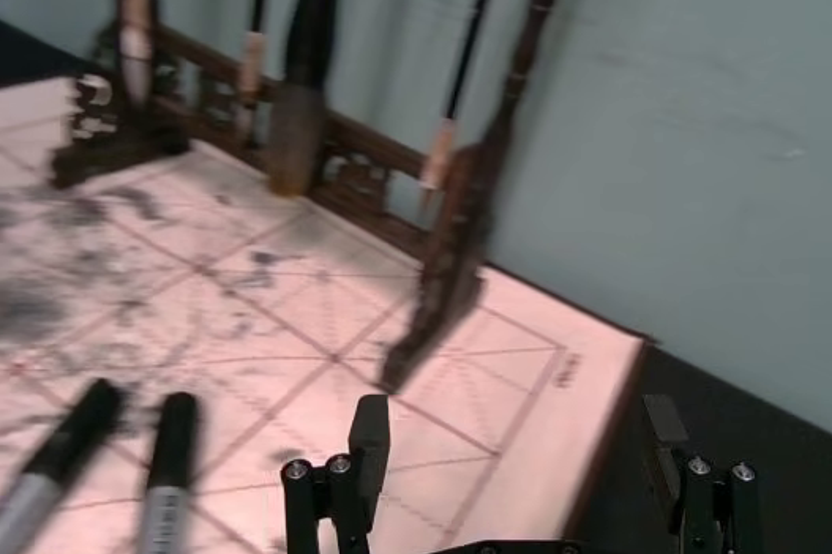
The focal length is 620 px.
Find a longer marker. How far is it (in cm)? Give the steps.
Position in the image: (49, 474)
Opposite edges: (23, 470), (61, 498)
Size in the image = sqrt((61 - 23)**2 + (498 - 470)**2) = 47 px
Actual size ~ 1.7 cm
Distance from the camera = focal length * actual size / size in the image = 620 * 1.7 / 47 = 22.4 cm
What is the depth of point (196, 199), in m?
0.415
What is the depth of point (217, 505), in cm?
24.9
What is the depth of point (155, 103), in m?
0.390
